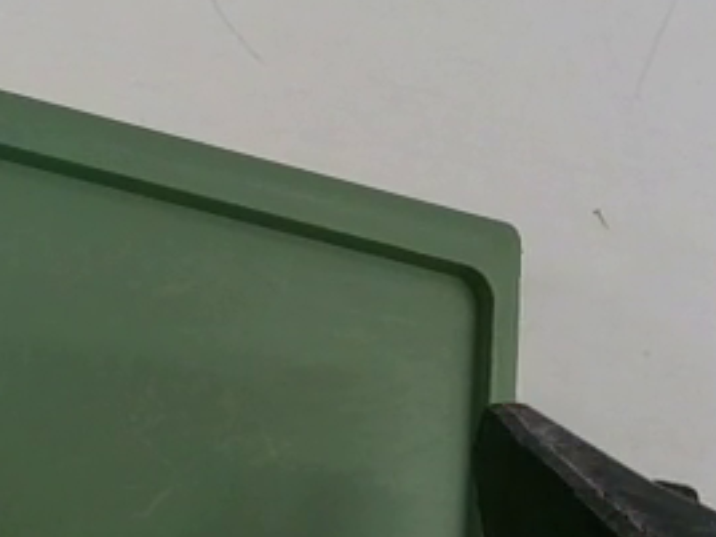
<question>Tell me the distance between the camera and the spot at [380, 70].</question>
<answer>48.2 centimetres.</answer>
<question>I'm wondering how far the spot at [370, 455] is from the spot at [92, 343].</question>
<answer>4.9 centimetres.</answer>
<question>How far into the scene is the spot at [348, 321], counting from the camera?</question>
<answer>18.0 centimetres.</answer>
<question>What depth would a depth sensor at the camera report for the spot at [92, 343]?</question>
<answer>16.0 centimetres.</answer>
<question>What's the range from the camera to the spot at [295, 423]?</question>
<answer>17.0 centimetres.</answer>
